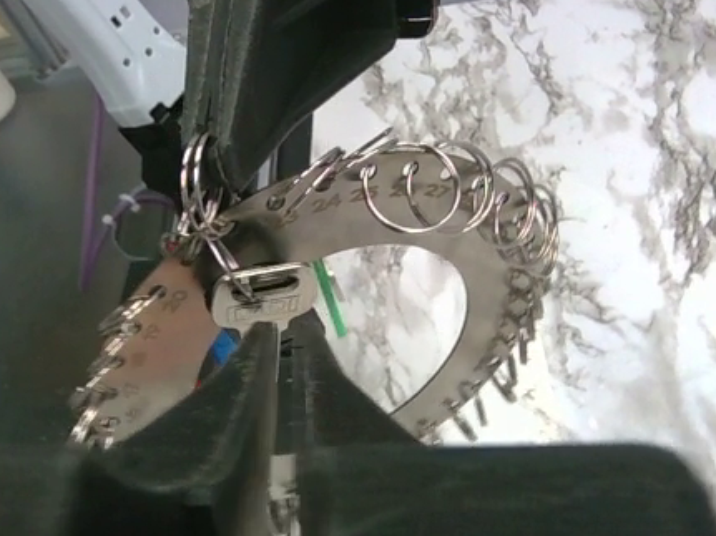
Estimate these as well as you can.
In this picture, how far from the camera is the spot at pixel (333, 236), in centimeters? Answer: 16.9 cm
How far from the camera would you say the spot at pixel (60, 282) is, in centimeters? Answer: 58.0 cm
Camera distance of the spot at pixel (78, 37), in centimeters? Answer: 42.4 cm
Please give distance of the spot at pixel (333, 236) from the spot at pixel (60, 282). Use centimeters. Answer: 49.0 cm
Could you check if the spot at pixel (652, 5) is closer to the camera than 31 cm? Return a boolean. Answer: false
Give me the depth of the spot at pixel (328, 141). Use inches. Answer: 24.6 in
